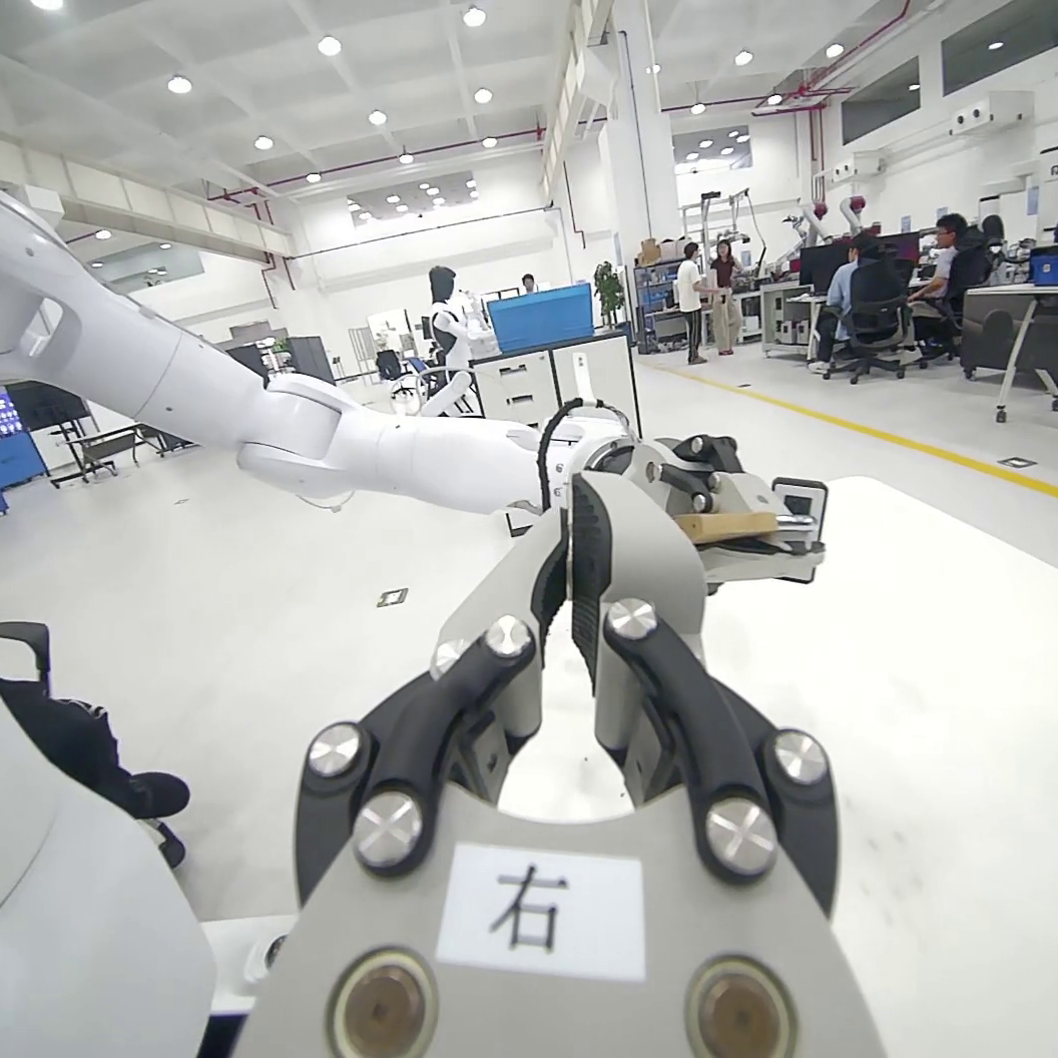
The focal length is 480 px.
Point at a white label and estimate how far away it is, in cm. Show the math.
Position in the image: (517, 909)
Edges: (446, 903), (643, 921)
Size in the image = √((643 − 446)² + (921 − 903)²) = 198 px
Physical size ≈ 2.3 cm
Distance from the camera = focal length × physical size / size in the image = 480 × 2.3 / 198 = 5.6 cm
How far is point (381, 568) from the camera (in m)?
2.493
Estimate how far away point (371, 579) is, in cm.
239.4
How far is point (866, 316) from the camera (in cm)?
388.5
